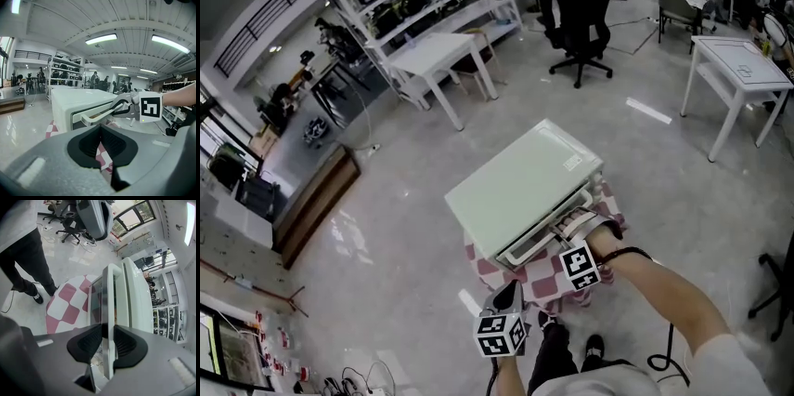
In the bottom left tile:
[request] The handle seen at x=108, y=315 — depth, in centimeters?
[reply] Its depth is about 10.3 centimeters.
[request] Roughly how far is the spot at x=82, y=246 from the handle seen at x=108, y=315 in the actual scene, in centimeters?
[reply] Roughly 182.5 centimeters.
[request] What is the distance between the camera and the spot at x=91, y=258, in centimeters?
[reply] Somewhere near 133.5 centimeters.
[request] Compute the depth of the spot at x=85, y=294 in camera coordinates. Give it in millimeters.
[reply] That's 330 millimeters.
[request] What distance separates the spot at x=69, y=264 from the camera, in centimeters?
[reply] 99.4 centimeters from the camera.
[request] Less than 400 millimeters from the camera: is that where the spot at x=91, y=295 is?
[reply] yes
